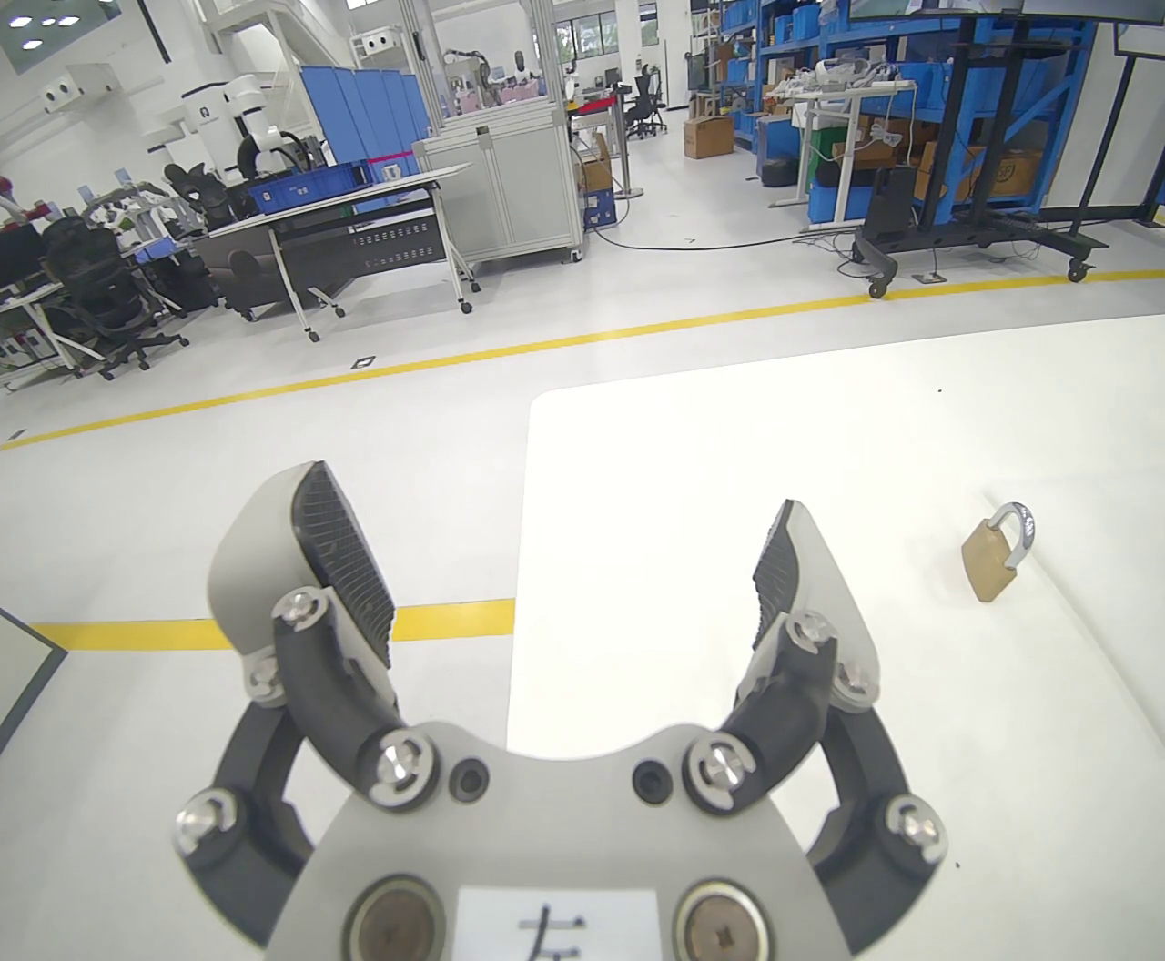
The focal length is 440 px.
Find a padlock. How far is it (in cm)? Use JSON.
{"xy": [988, 559], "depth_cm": 26.3}
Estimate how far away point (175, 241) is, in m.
4.083
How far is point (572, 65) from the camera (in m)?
5.648
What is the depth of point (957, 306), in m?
1.789
